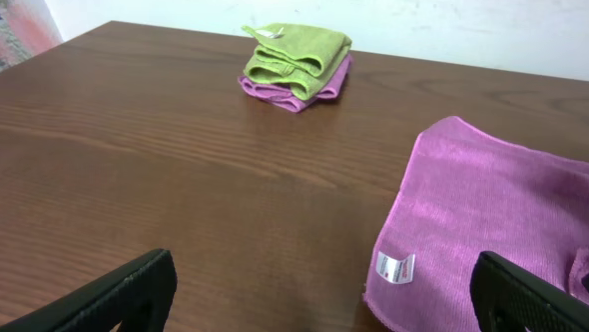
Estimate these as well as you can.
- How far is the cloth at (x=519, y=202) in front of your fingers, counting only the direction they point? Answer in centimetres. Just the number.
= 20.1
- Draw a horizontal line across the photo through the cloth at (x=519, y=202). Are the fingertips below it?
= Yes.
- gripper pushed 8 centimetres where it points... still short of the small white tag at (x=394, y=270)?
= Yes.
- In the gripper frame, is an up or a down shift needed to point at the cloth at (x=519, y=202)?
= down
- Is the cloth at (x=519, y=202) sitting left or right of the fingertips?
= right
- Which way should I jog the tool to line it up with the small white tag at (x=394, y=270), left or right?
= right
